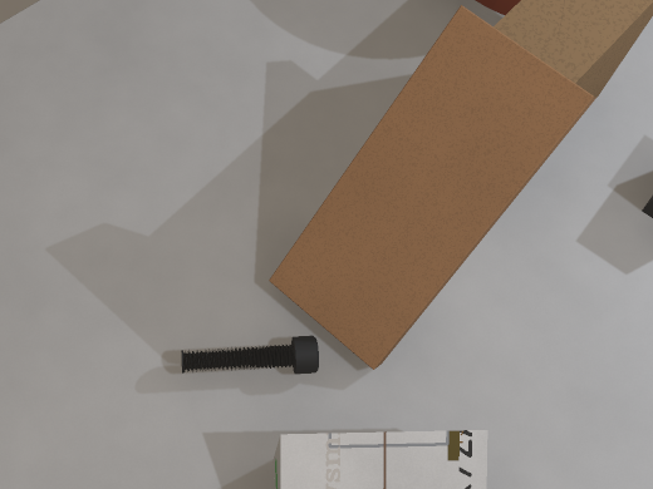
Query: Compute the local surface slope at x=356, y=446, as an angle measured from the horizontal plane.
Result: 29 degrees.
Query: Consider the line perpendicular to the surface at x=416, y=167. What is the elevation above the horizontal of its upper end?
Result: 47 degrees.
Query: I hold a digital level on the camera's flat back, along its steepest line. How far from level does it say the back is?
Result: 28 degrees.
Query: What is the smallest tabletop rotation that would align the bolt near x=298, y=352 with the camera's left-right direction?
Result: 6 degrees.
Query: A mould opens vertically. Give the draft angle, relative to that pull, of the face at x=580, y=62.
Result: 90 degrees.
